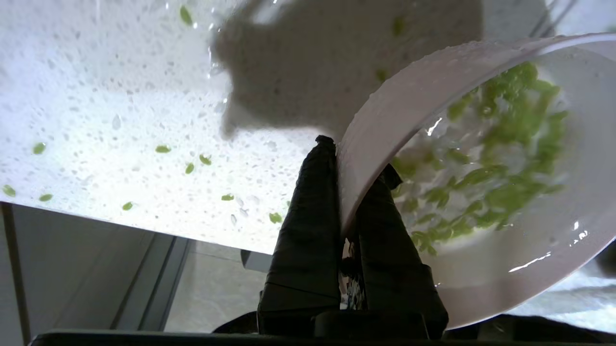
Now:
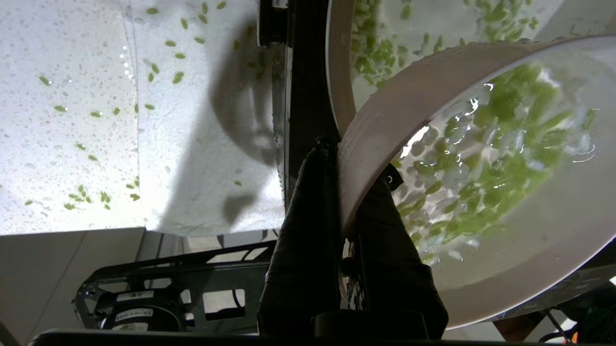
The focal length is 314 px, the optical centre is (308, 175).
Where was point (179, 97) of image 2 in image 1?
hidden
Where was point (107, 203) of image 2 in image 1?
hidden
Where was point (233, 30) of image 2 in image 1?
out of view
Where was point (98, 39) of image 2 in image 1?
out of view
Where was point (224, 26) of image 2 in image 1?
out of view
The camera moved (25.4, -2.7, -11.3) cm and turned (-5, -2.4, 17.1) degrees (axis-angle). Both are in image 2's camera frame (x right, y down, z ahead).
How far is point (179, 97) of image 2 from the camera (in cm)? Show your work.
Same point in image 1: hidden, so can't triangulate
Depth by eye ≈ 29.2 cm
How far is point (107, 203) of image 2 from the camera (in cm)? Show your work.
Same point in image 1: hidden, so can't triangulate
Depth by eye ≈ 34.8 cm
